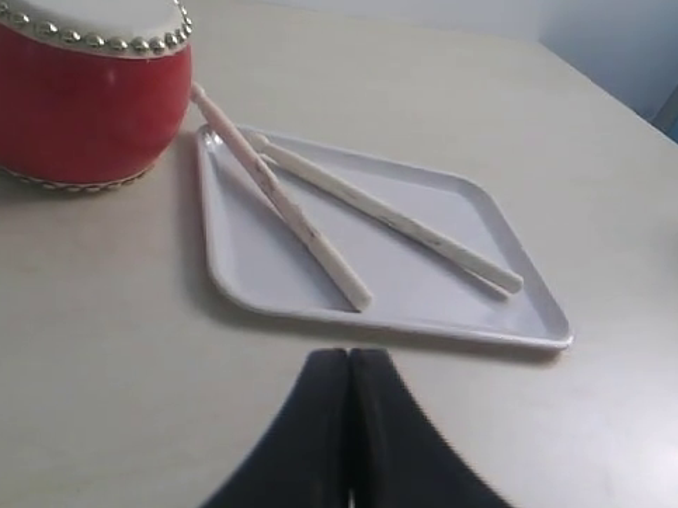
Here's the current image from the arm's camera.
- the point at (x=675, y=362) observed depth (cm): 51.9
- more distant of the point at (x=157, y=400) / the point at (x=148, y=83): point at (x=148, y=83)
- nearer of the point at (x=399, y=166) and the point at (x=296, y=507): point at (x=296, y=507)
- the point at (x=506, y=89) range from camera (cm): 86.1
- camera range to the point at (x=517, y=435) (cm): 39.8
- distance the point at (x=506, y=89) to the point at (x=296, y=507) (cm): 84.9
